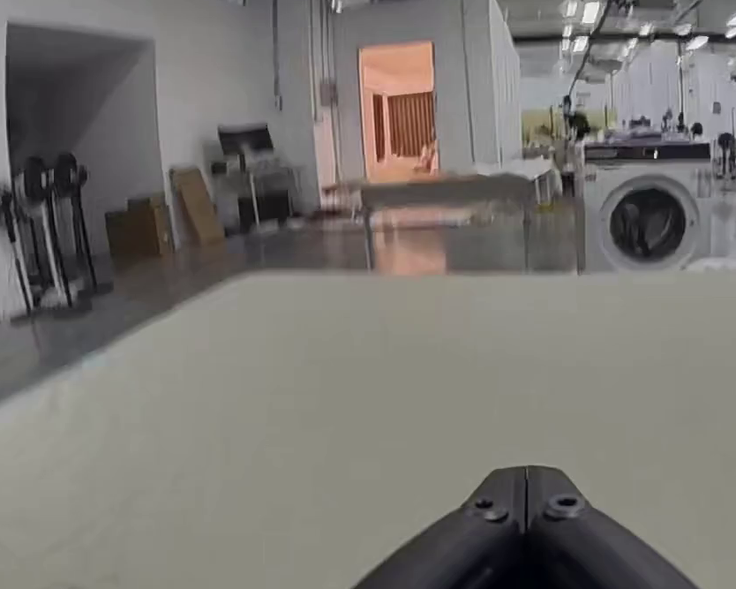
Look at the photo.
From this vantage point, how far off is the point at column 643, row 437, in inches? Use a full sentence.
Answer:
The point at column 643, row 437 has a depth from the camera of 17.4 inches.
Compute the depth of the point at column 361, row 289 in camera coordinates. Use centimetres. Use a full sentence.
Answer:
The z-distance from the camera to the point at column 361, row 289 is 110.9 centimetres.
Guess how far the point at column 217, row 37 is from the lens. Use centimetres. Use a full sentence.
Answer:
The point at column 217, row 37 appears at a camera distance of 584.8 centimetres.
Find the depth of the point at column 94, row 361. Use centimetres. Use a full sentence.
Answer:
The camera is separated from the point at column 94, row 361 by 82.5 centimetres.
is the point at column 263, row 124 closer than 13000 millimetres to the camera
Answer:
yes
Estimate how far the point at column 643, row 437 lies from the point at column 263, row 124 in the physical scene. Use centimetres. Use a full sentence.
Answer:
The point at column 263, row 124 and the point at column 643, row 437 sit about 703.5 centimetres from each other.
